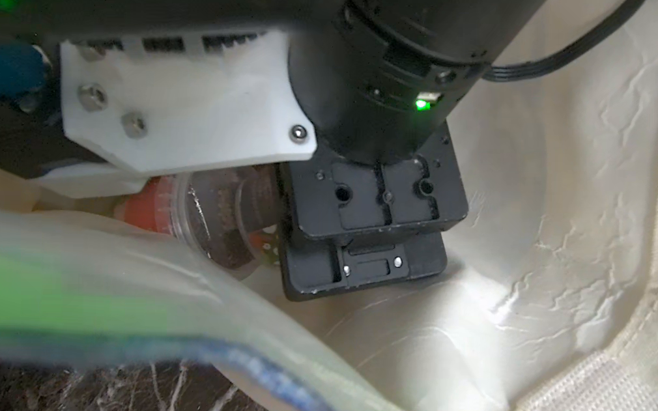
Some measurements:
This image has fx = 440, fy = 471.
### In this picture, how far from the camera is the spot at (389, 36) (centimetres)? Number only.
10.0

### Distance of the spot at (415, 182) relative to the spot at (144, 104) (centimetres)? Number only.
8.6

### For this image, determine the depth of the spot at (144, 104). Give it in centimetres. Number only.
14.0

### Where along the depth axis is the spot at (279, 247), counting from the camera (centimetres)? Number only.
16.2

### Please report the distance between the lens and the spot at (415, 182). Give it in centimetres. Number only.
15.7

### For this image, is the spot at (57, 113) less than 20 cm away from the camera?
Yes

